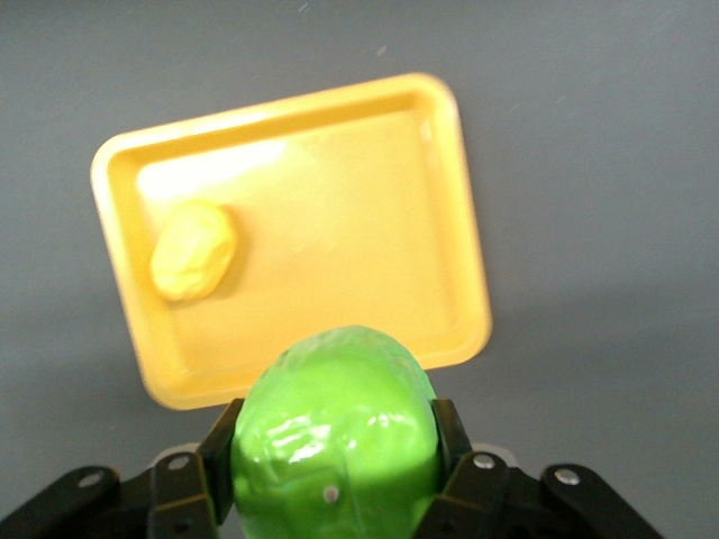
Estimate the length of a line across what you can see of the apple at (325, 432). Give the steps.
Physical size: about 6.0 cm
Endpoints: (235, 432), (437, 432)
Apparent size = 437 - 235 = 202 px
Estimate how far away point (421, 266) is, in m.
0.420
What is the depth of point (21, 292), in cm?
43.0
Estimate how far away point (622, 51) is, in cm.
39.5
